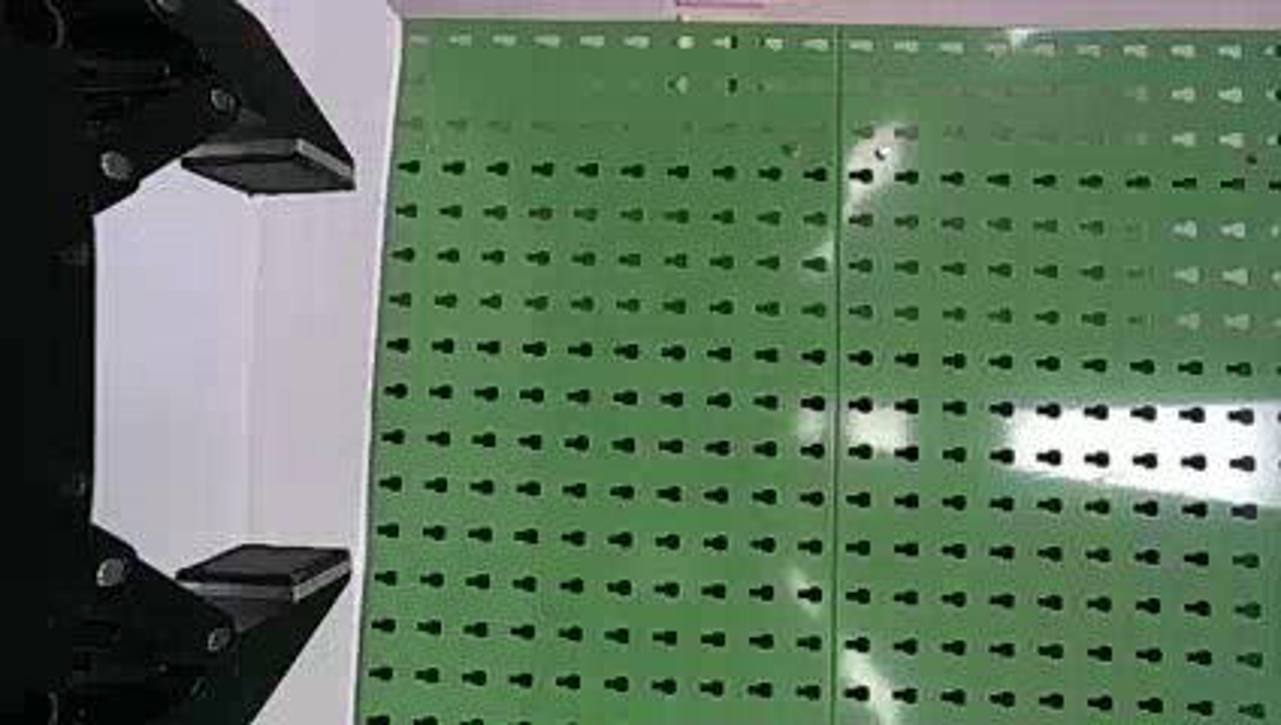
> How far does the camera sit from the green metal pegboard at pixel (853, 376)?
0.698 metres
